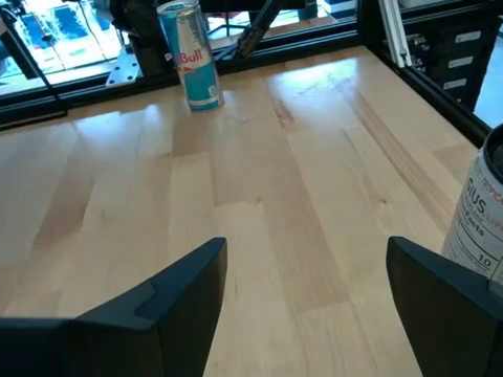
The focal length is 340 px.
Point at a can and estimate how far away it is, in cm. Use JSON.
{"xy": [180, 16], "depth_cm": 39.6}
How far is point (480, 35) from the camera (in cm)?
58.4
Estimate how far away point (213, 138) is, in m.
0.428
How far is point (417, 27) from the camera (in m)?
0.570
